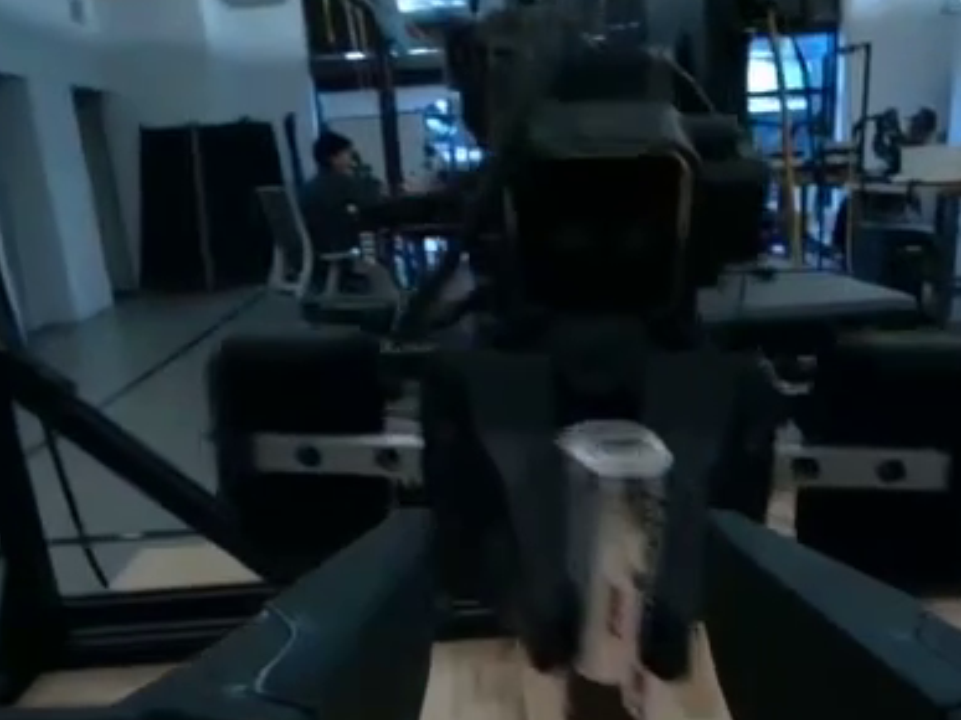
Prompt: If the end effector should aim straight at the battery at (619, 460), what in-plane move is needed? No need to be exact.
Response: right by 1 centimetre, up by 1 centimetre

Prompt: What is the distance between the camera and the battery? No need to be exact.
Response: 11 centimetres

